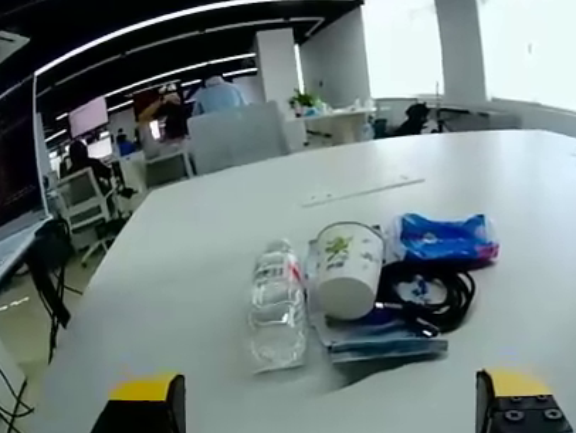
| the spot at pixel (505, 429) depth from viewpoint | 5.1 centimeters |
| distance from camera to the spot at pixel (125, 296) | 40.3 centimeters |
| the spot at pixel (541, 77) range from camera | 163.4 centimeters |
